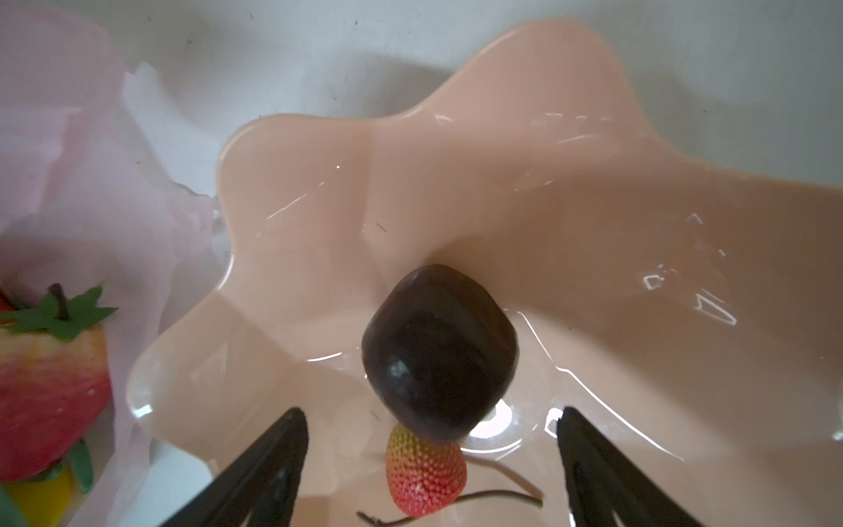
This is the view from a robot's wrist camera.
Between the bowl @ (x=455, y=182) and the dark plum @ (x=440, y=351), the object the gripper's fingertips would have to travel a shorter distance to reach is the dark plum.
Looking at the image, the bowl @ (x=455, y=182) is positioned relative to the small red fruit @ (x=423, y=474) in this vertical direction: up.
